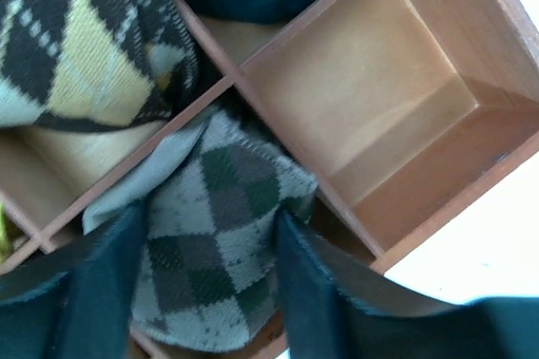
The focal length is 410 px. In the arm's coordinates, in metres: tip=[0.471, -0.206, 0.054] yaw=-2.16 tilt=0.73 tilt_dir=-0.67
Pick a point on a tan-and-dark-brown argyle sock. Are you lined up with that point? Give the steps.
Tan-and-dark-brown argyle sock: at (49, 37)
Spot straight below the gripper: (208, 215)
Offset right in the image: about -0.044 m
Offset up in the image: about 0.057 m
Image right, in the arm's axes = (cos(yaw), sin(yaw)) = (cos(-2.16), sin(-2.16)) = (-0.556, -0.831)
Image up, in the arm's axes = (-sin(yaw), cos(yaw)) = (0.831, -0.556)
Move = offset right * image right + offset up * image up = -0.044 * (-0.556, -0.831) + 0.057 * (0.831, -0.556) = (0.072, 0.005) m
Goal = tip + move = (0.471, -0.206) + (0.072, 0.005) = (0.543, -0.201) m
Distance to move = sqrt(0.072^2 + 0.005^2) = 0.072 m
Lined up (within 0.02 m)? 0.072 >= 0.02, so no
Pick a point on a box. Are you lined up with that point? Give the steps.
Box: at (480, 153)
Spot straight below the gripper: (208, 215)
Offset right in the image: about 0.100 m
Offset up in the image: about 0.023 m
Image right, in the arm's axes = (cos(yaw), sin(yaw)) = (cos(-2.16), sin(-2.16)) = (-0.556, -0.831)
Image up, in the arm's axes = (-sin(yaw), cos(yaw)) = (0.831, -0.556)
Move = offset right * image right + offset up * image up = 0.100 * (-0.556, -0.831) + 0.023 * (0.831, -0.556) = (-0.036, -0.096) m
Goal = tip + move = (0.471, -0.206) + (-0.036, -0.096) = (0.435, -0.302) m
Distance to move = sqrt((-0.036)^2 + (-0.096)^2) = 0.103 m
Lined up (within 0.02 m)? 0.103 >= 0.02, so no
